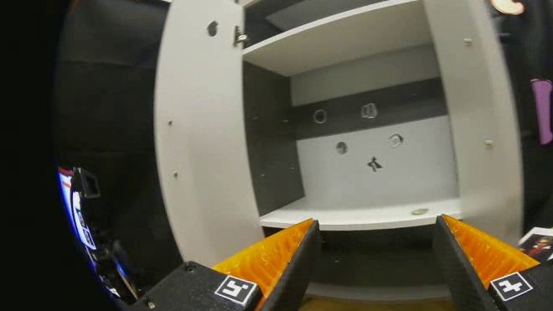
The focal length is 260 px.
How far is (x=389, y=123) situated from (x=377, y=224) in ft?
1.278

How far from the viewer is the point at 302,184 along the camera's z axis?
0.886 meters

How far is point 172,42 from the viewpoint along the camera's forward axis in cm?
44.2

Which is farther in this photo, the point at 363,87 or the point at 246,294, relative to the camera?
the point at 363,87

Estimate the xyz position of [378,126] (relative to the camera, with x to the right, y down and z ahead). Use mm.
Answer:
(308, -98, 726)

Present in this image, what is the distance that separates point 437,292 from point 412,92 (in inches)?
24.57

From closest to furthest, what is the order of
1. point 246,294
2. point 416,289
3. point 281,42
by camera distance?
point 246,294
point 416,289
point 281,42

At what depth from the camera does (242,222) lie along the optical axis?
59.8cm

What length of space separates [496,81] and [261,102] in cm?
65.4

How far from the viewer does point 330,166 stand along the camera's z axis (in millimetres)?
843

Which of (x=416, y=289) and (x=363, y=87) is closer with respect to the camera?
(x=416, y=289)

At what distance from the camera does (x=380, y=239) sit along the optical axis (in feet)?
2.140

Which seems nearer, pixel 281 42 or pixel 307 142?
pixel 281 42

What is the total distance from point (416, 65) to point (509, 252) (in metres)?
0.725

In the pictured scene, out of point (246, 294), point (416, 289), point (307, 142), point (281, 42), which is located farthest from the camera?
point (307, 142)

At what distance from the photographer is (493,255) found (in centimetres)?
7.4

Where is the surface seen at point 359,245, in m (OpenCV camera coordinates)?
(0.227, 0.311, 0.690)

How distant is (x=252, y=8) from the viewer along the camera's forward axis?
63.2 centimetres

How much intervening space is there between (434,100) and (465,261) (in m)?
0.687

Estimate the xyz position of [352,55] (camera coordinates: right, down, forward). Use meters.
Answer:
(0.211, -0.339, 0.683)

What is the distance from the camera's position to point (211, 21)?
0.536 meters

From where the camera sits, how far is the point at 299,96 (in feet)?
2.879

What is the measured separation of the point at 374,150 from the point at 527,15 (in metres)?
0.861
